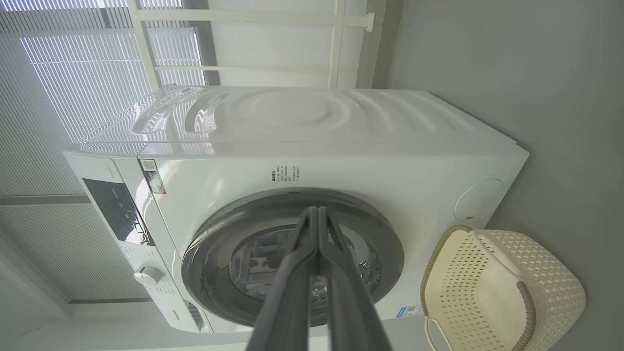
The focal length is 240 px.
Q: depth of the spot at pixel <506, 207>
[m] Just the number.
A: 0.516
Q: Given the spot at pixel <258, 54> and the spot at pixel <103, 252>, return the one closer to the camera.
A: spot at pixel <258, 54>
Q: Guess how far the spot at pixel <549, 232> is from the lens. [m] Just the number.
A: 0.430
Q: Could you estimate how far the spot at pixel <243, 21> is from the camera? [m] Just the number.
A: 1.113
